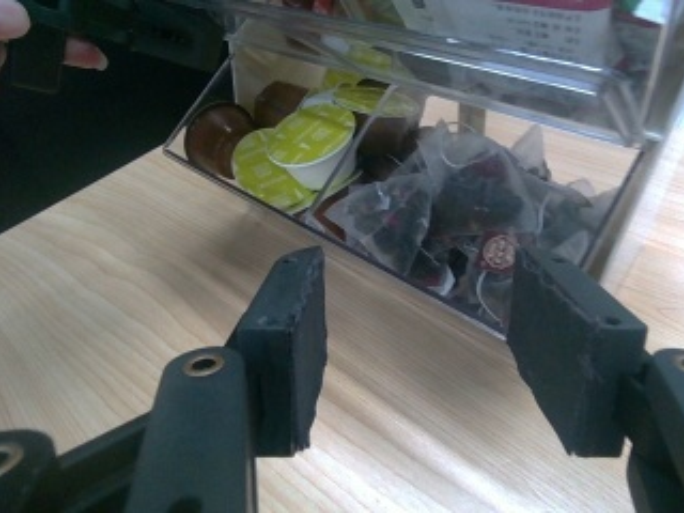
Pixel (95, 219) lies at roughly 39.9 centimetres from the camera.
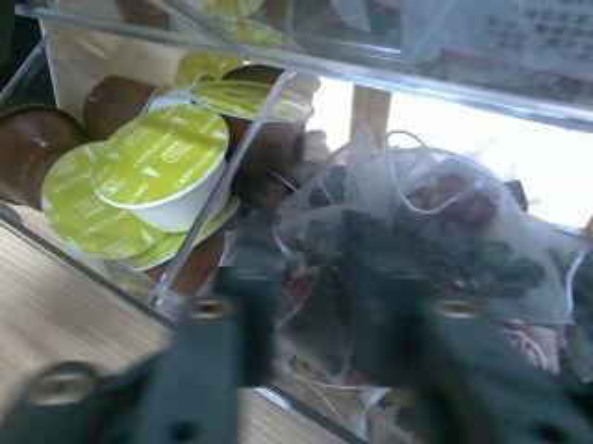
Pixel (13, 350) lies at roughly 19.1 centimetres from the camera.
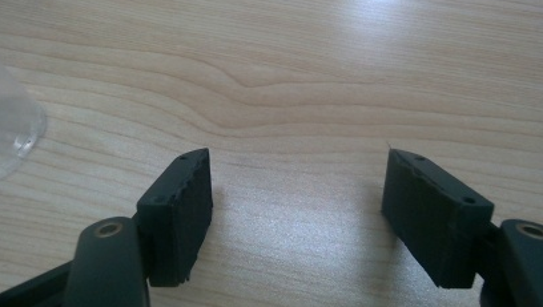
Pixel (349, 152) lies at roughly 12.0 centimetres from the camera.
